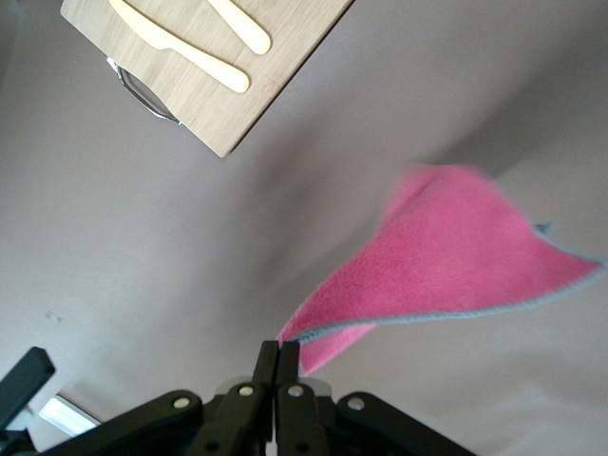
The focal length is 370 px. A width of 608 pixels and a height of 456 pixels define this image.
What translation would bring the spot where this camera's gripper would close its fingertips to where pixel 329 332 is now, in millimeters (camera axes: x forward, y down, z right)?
(14, -10, 22)

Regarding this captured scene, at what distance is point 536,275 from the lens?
209mm

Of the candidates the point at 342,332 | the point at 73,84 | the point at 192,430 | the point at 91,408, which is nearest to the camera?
the point at 192,430

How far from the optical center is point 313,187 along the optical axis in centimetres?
46.0

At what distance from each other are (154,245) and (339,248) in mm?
280

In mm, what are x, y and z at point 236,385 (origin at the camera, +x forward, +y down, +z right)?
(120, 51, -23)

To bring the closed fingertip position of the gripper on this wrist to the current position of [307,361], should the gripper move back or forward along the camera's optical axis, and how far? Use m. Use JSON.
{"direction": "forward", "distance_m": 0.024}

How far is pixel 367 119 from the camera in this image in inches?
16.10

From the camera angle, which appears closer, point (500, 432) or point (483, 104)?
point (483, 104)

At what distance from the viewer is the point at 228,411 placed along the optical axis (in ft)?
0.349

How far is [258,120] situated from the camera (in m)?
0.437

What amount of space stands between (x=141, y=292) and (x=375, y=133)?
0.452 m

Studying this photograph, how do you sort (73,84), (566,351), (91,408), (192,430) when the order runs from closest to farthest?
(192,430) < (73,84) < (566,351) < (91,408)

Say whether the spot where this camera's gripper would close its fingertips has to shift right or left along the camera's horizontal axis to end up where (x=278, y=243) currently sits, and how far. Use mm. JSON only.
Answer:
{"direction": "left", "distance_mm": 27}

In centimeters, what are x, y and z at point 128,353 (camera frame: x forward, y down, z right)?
(68.8, 23.5, -33.5)

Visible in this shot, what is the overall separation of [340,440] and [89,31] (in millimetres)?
493

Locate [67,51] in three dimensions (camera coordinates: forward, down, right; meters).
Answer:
(0.440, -0.215, -0.288)

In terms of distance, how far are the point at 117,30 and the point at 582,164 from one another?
528mm

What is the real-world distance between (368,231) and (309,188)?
9.3 centimetres

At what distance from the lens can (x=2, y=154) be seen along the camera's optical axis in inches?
20.83

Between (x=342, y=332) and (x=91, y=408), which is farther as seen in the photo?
(x=91, y=408)

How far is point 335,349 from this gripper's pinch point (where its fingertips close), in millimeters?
39

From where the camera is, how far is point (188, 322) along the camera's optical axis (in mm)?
616

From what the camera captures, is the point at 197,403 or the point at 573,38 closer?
the point at 197,403

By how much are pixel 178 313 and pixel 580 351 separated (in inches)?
23.51

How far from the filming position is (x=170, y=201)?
51.1 cm

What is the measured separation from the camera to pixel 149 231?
54.2 cm
